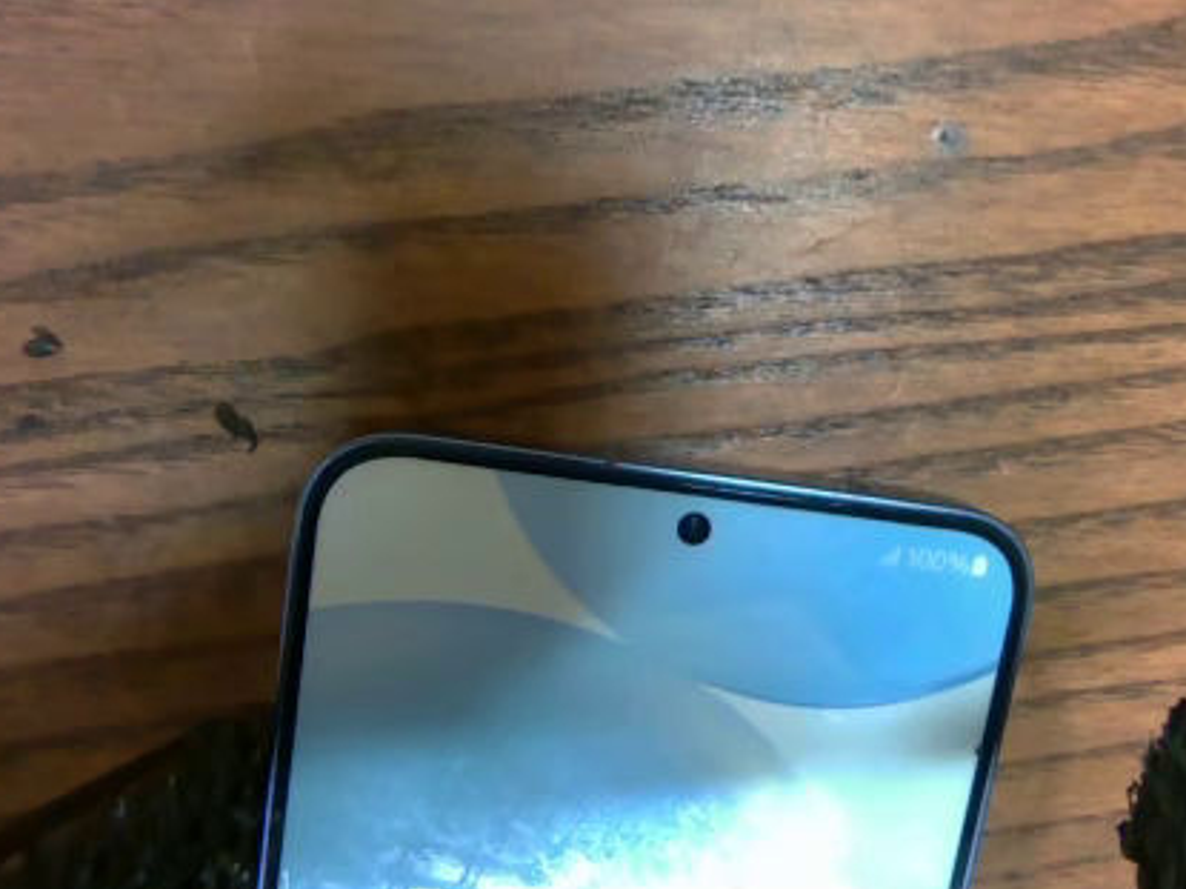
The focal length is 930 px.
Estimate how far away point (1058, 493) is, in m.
0.11
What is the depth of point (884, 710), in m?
0.11
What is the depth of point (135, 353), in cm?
8.9
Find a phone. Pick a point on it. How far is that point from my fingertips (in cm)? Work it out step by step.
Where the fingertips would meet: at (707, 771), depth ~ 9.5 cm
Phone: at (647, 684), depth ~ 10.1 cm
Ahead = object depth - fingertip depth = 10.1 - 9.5 = 0.6 cm
Right of the fingertips ~ -0.7 cm
Down from the fingertips ~ -0.7 cm
Distance = sqrt(ahead**2 + right**2 + down**2) = sqrt(0.6**2 + (-0.7)**2 + (-0.7)**2) = 1.2 cm
